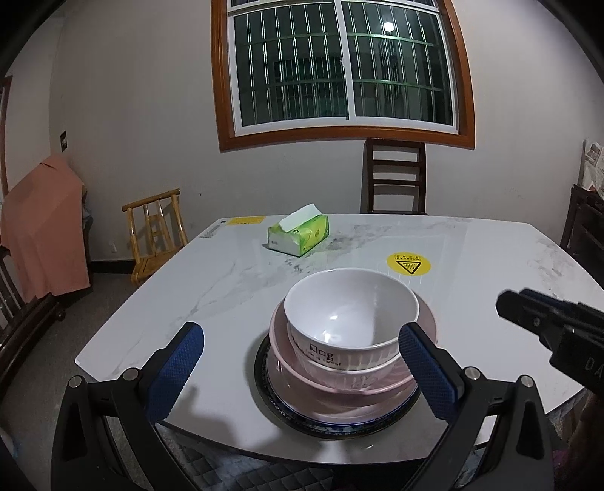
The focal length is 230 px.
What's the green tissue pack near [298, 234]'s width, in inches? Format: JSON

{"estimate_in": 3.7}

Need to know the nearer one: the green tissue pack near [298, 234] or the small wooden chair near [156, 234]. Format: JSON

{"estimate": "green tissue pack"}

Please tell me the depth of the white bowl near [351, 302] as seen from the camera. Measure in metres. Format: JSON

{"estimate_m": 0.234}

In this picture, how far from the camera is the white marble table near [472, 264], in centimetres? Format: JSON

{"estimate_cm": 41.9}

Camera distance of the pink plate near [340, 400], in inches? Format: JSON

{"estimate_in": 6.1}

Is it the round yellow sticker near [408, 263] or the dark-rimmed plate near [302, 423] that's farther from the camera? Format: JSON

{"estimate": "round yellow sticker"}

